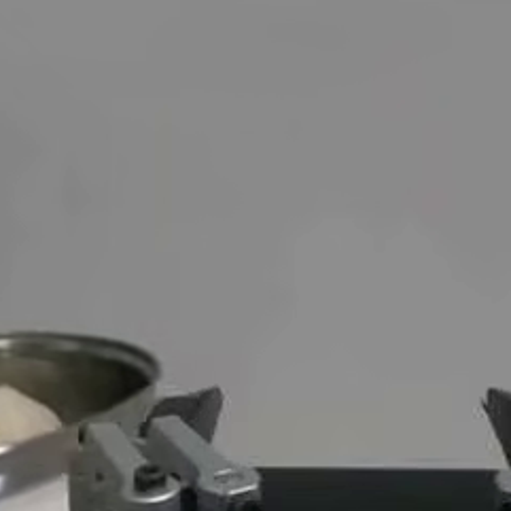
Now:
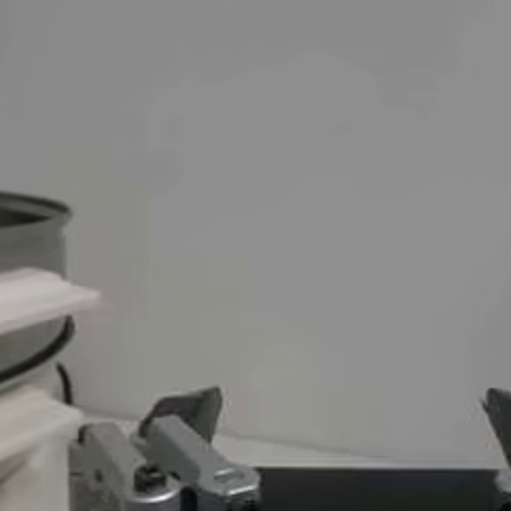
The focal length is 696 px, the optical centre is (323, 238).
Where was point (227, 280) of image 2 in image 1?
[320, 401]
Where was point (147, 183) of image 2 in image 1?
[232, 302]
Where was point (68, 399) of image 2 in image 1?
out of view
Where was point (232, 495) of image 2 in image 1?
on the gripper
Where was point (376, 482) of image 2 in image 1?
on the gripper
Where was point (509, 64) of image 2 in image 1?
out of view
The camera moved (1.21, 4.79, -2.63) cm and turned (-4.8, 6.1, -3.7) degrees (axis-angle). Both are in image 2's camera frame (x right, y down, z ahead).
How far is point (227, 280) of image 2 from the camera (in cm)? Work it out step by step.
Match in image 1: (320, 401)
Lens distortion: small
With the camera's turn undone = (320, 401) rotated by (4.8, -6.1, 3.7) degrees = (238, 339)
Parallax in y = 339 - 280 = 59 px
Pixels from centre = 339 - 238 = 101 px
Depth = (focal length × move down - pixels from centre × move ahead) / parallax = (696 × 4.79 - 101 × (-2.63)) / 59 = (3333.84 - (-265.63)) / 59 = 3599.47 / 59 = 61.0 cm
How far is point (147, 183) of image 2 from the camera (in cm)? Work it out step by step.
Match in image 1: (232, 302)
Lens distortion: small
With the camera's turn undone = (232, 302) rotated by (4.8, -6.1, 3.7) degrees = (154, 236)
Parallax in y = 236 - 183 = 53 px
Pixels from centre = 236 - 238 = -2 px
Depth = (focal length × move down - pixels from centre × move ahead) / parallax = (696 × 4.79 - (-2) × (-2.63)) / 53 = (3333.84 - 5.26) / 53 = 3328.58 / 53 = 62.8 cm
